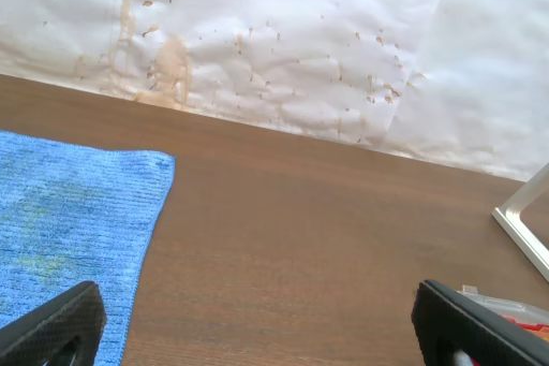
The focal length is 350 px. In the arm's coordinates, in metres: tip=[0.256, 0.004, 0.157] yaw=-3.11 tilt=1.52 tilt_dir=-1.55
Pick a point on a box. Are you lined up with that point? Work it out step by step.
Box: pixel (525, 306)
Going straight down, the gripper lands: below the image
Gap right in the image ≈ 0.323 m
Gap up in the image ≈ 0.200 m
Image right, in the arm's axes = (cos(yaw), sin(yaw)) = (cos(-3.11), sin(-3.11)) = (-1.000, -0.032)
Image up, in the arm's axes = (-sin(yaw), cos(yaw)) = (0.032, -1.000)
Move = gap right * image right + gap up * image up = 0.323 * (-1.000, -0.032) + 0.200 * (0.032, -1.000) = (-0.317, -0.210) m
New position = tip + move = (0.256, 0.004) + (-0.317, -0.210) = (-0.061, -0.206) m
Length of the move = sqrt((-0.317)^2 + (-0.210)^2) = 0.380 m
Lined up (within 0.02 m)? 0.380 >= 0.02, so no
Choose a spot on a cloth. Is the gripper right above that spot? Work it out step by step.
Cloth: pixel (12, 237)
Going straight down, the gripper lands: below the image
Gap right in the image ≈ -0.185 m
Gap up in the image ≈ 0.154 m
Image right, in the arm's axes = (cos(yaw), sin(yaw)) = (cos(-3.11), sin(-3.11)) = (-1.000, -0.032)
Image up, in the arm's axes = (-sin(yaw), cos(yaw)) = (0.032, -1.000)
Move = gap right * image right + gap up * image up = -0.185 * (-1.000, -0.032) + 0.154 * (0.032, -1.000) = (0.190, -0.148) m
New position = tip + move = (0.256, 0.004) + (0.190, -0.148) = (0.446, -0.144) m
Length of the move = sqrt(0.190^2 + (-0.148)^2) = 0.241 m
Lined up (within 0.02 m)? 0.241 >= 0.02, so no
